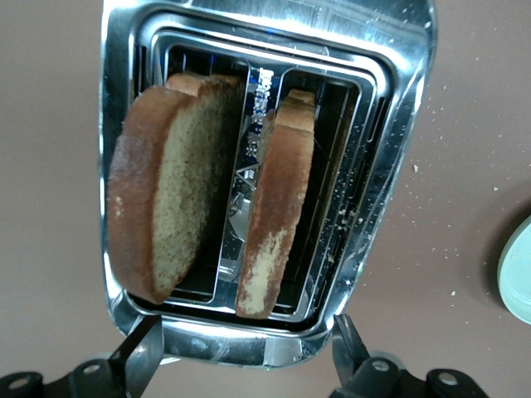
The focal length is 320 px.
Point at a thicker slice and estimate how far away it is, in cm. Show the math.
Pixel: (170, 207)
Edge pixels: (143, 299), (190, 72)
Size in pixels = sqrt((190 - 143)**2 + (299 - 72)**2) = 232 px
Actual size ~ 10.3 cm
Depth = focal length * actual size / size in pixels = 320 * 10.3 / 232 = 14.2 cm
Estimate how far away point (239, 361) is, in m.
0.21
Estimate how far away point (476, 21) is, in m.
0.29
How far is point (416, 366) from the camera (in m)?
0.47
